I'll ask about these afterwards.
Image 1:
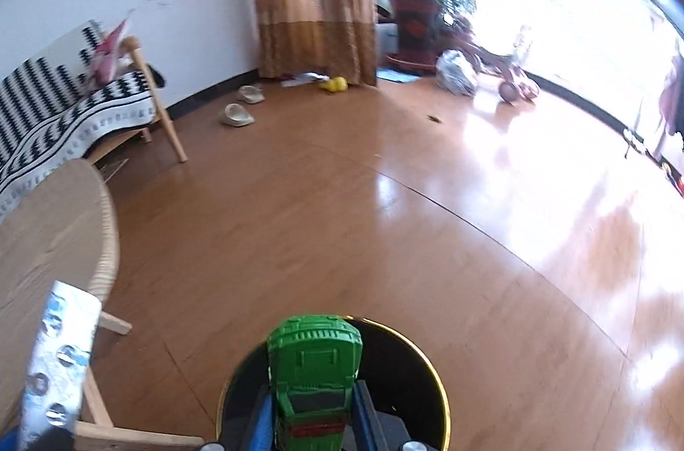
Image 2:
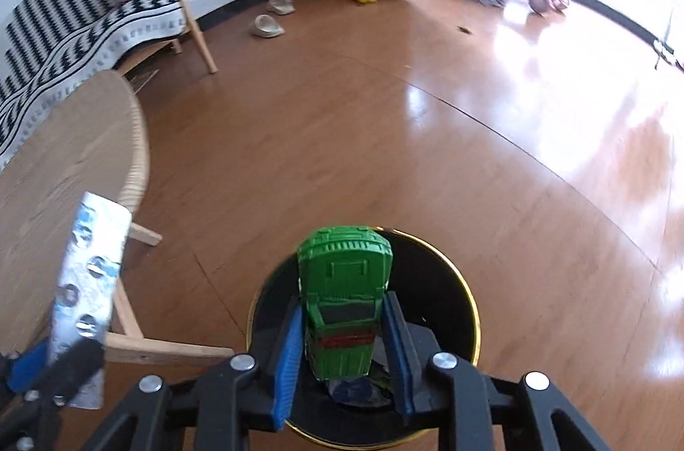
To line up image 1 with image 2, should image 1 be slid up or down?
Up.
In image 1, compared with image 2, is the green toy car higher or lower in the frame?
Lower.
